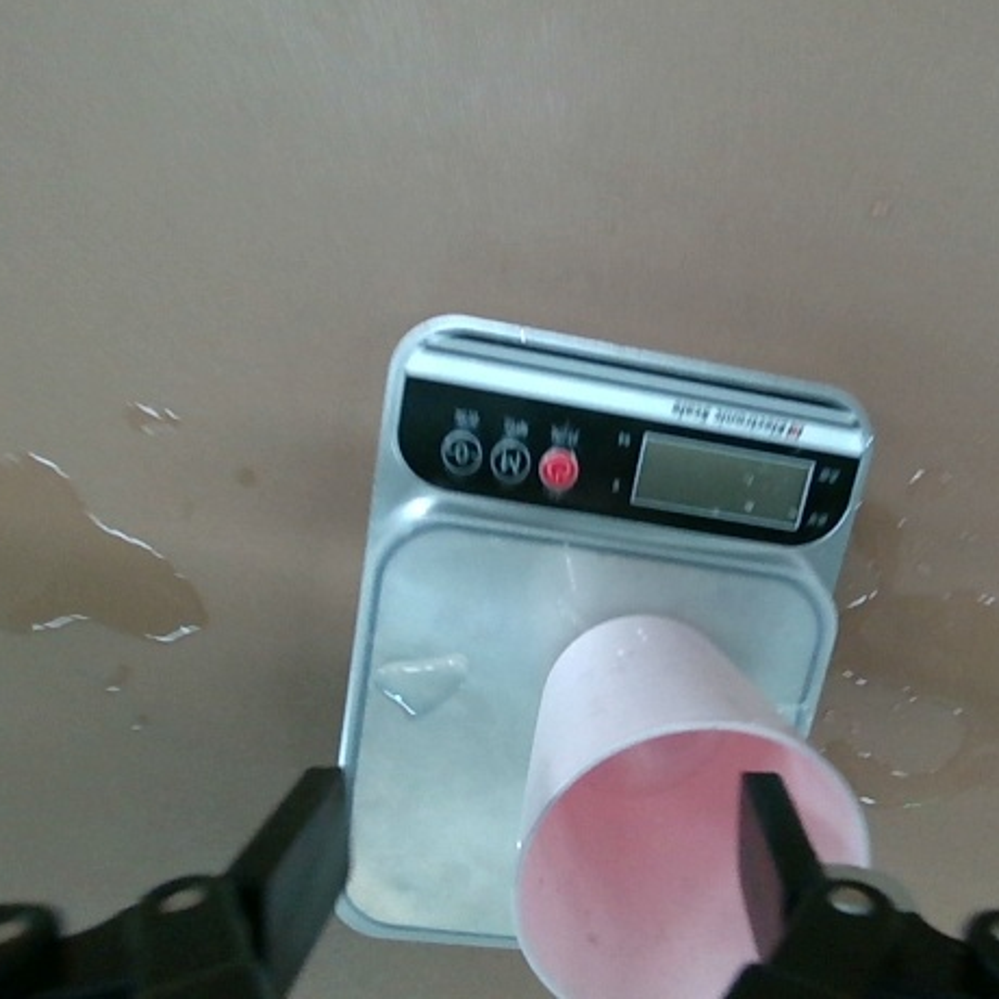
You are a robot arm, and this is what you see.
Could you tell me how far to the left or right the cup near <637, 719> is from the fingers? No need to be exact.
right by 2 centimeters

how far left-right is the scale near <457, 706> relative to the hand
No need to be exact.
left by 3 centimeters

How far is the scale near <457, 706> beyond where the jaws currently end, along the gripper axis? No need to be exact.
9 centimeters

